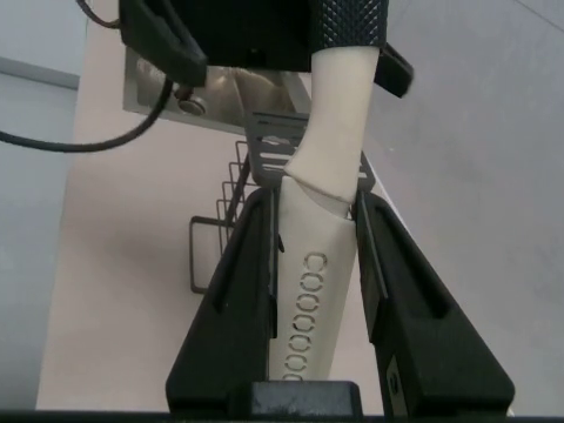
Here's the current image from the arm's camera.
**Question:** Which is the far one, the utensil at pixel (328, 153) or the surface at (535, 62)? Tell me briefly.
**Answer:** The farther one is the surface at (535, 62).

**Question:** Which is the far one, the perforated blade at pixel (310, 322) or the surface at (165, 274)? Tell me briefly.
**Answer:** The farther one is the surface at (165, 274).

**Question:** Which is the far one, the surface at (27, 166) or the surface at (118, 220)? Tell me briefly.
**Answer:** The farther one is the surface at (27, 166).

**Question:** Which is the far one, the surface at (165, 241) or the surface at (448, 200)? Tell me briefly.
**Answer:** The farther one is the surface at (448, 200).

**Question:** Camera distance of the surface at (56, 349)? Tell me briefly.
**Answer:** Approximately 38.2cm.

